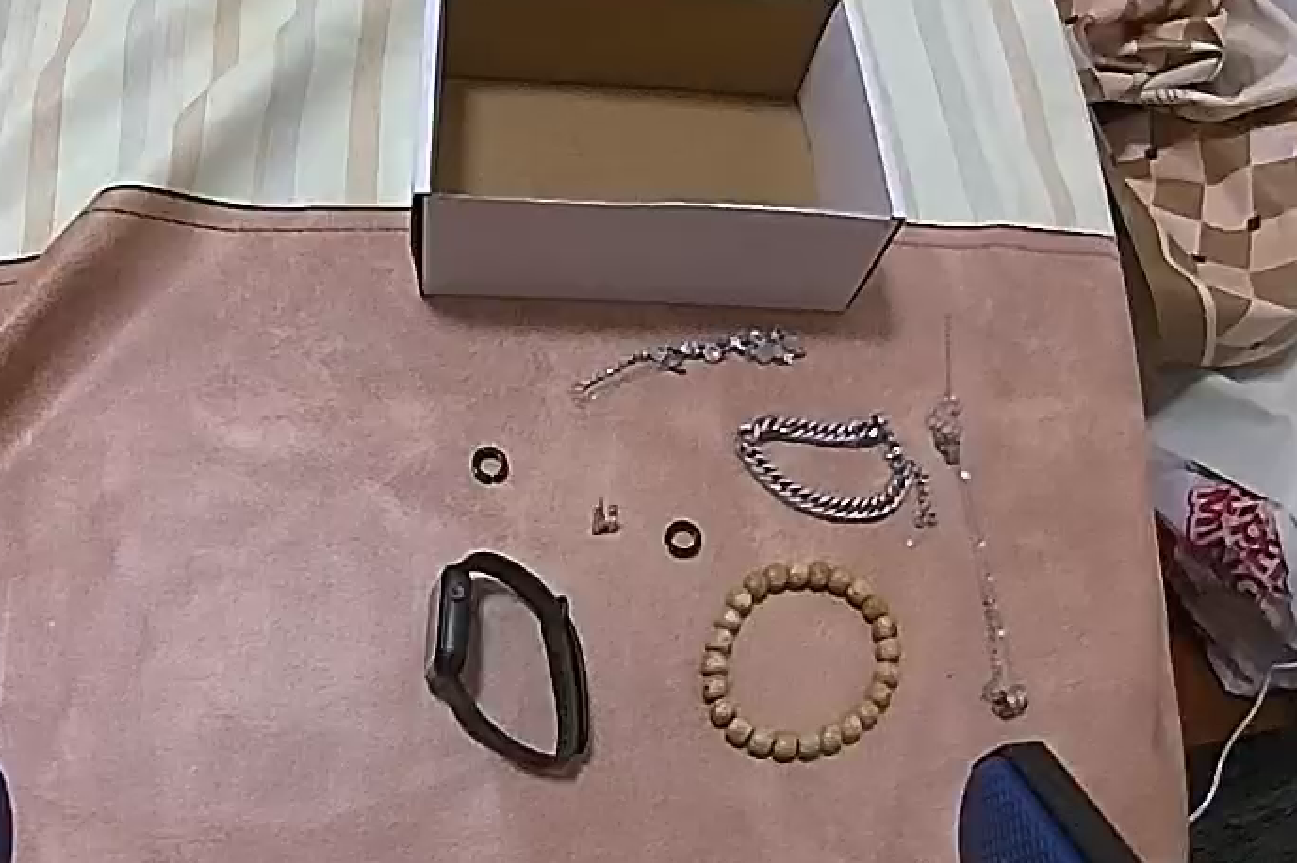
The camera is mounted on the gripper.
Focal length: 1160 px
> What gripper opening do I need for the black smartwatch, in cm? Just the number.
5.5
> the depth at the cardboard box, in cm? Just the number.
49.6
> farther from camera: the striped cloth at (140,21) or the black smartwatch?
striped cloth
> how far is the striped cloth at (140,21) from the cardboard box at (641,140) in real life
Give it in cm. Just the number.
23.9
